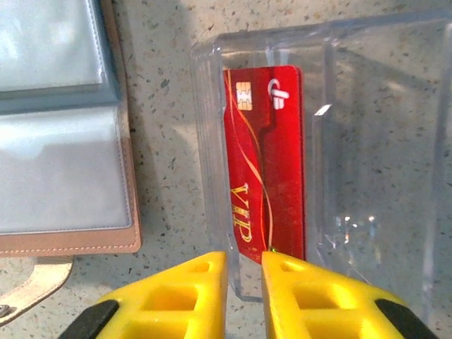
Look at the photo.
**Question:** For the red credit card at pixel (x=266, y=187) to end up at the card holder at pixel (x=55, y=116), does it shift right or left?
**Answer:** left

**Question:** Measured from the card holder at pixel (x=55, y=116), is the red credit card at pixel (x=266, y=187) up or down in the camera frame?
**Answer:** down

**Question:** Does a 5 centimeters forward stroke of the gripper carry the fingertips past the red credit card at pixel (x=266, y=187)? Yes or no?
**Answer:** Yes.

